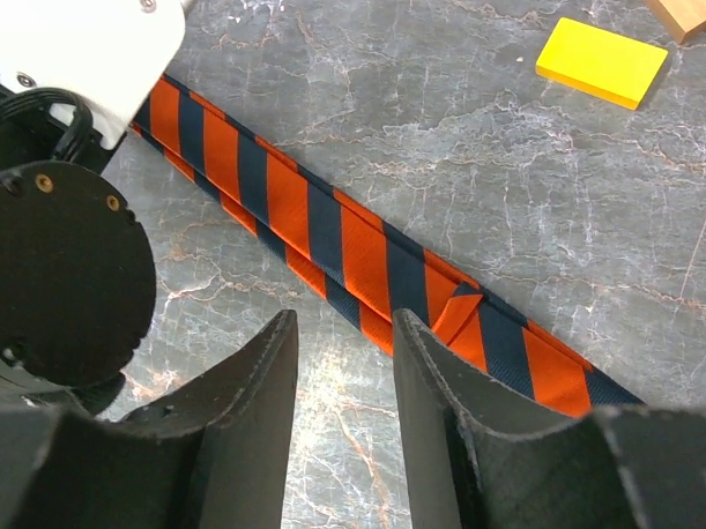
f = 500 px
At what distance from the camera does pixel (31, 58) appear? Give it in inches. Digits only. 6.0
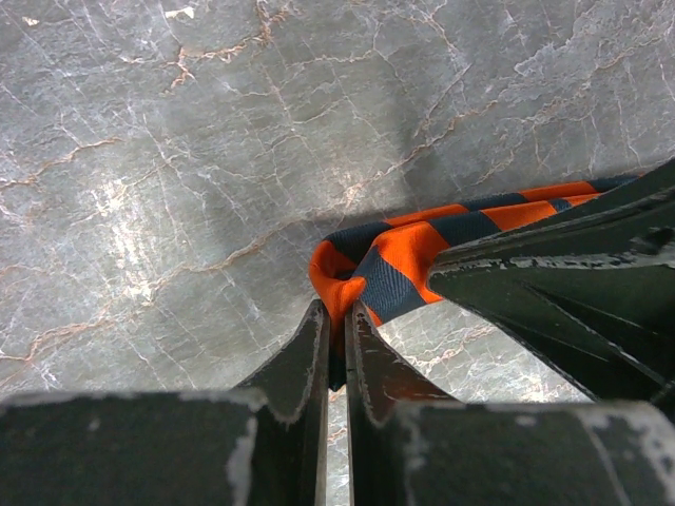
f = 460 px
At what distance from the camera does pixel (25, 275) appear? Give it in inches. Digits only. 6.1
